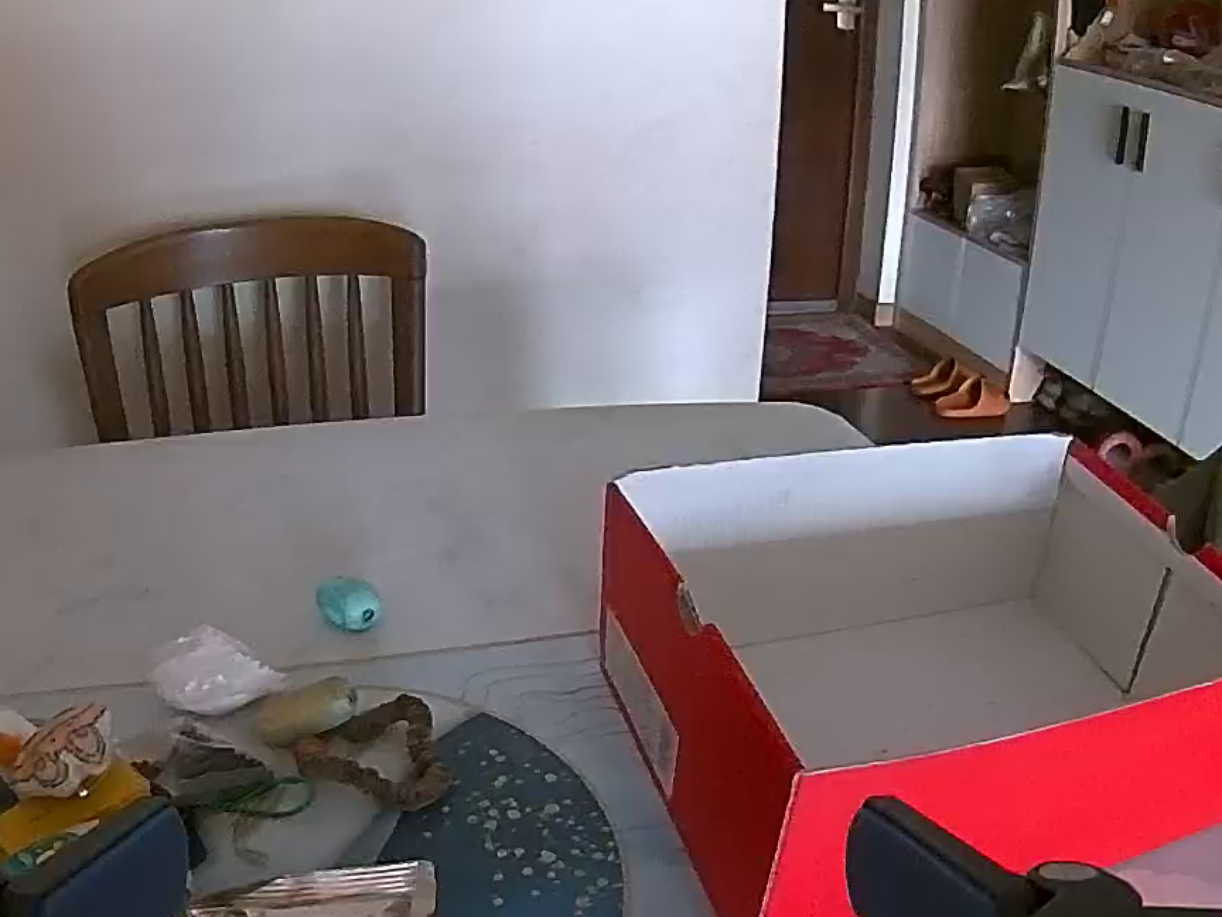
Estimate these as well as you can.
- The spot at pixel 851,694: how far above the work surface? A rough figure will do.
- Approx. 0 in.
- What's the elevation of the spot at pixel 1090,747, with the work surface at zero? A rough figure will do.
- Approx. 4 in.
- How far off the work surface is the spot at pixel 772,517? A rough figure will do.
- Approx. 3 in.
